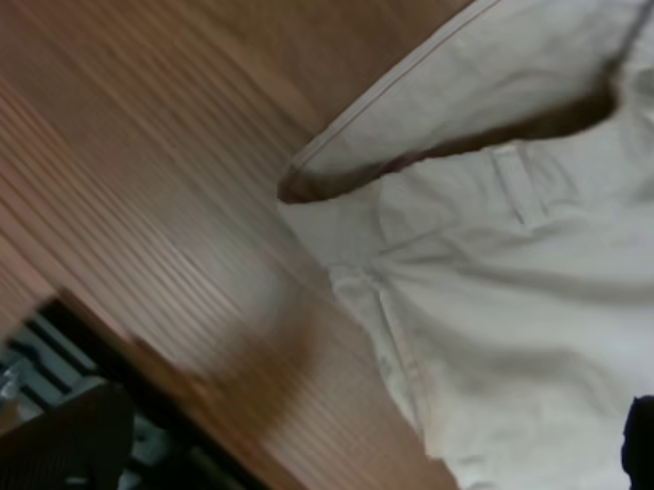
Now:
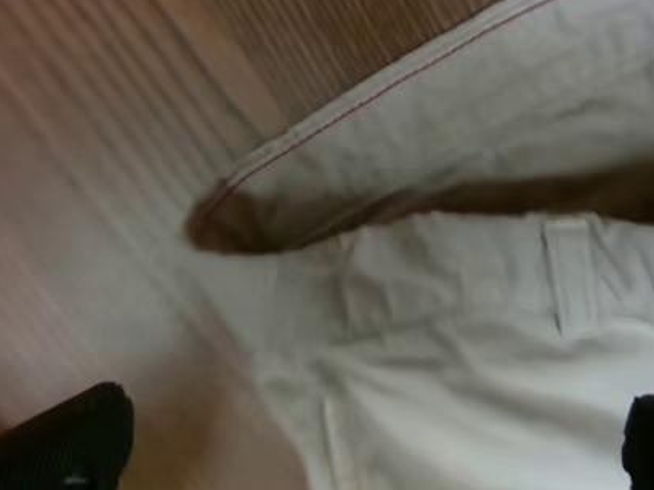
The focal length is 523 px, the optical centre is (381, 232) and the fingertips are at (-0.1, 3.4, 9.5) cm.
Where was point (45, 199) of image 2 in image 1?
[180, 200]
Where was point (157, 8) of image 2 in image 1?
[235, 66]
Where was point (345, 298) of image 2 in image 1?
[381, 223]
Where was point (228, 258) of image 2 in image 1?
[306, 204]
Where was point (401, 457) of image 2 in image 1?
[434, 327]
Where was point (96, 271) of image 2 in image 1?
[219, 242]
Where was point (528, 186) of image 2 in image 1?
[487, 135]
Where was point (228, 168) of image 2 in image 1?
[293, 159]
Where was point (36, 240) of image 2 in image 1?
[177, 228]
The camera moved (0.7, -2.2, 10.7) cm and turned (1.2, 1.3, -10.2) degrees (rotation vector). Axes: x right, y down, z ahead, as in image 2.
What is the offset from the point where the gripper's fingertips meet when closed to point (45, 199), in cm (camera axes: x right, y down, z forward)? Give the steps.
In image 1: (180, 200)
Lens distortion: small
Without the rotation = (180, 200) rotated by (-1.2, -1.3, 10.2) degrees = (175, 174)
Shift in x = 175 - 45 = 130 px
Pixels from centre = 175 - 381 = -206 px
Depth = (focal length × move right - pixels from centre × move ahead) / shift = (523 × 0.7 - (-206) × 10.7) / 130 = (366.1 - (-2204.2)) / 130 = 2570.3 / 130 = 19.8 cm
Right of the camera ≈ -12.9 cm
Down from the camera ≈ -1.3 cm
Offset = (right, down, depth) - fingertips = (-12.9, -1.3, 19.8) - (-0.1, 3.4, 9.5) = (-12.8, -4.7, 10.3) cm
Would closing now pinch that exact spot? no
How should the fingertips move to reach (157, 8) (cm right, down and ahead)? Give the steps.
In image 1: (235, 66)
Lens distortion: small
Without the rotation = (235, 66) rotated by (-1.2, -1.3, 10.2) degrees = (254, 53)
Shift in x = 254 - 157 = 97 px
Pixels from centre = 254 - 381 = -127 px
Depth = (focal length × move right - pixels from centre × move ahead) / shift = (523 × 0.7 - (-127) × 10.7) / 97 = (366.1 - (-1358.9)) / 97 = 1725 / 97 = 17.8 cm
Right of the camera = (x - centre x) × depth / focal length = (157 - 381) × 17.8 / 523 = -7.6 cm
Down from the camera = (y - centre y) × depth / focal length = (8 - 232) × 17.8 / 523 = -7.6 cm
Offset = (right, down, depth) - fingertips = (-7.6, -7.6, 17.8) - (-0.1, 3.4, 9.5) = (-7.5, -11.0, 8.3) cm
Would closing now pinch that exact spot? no
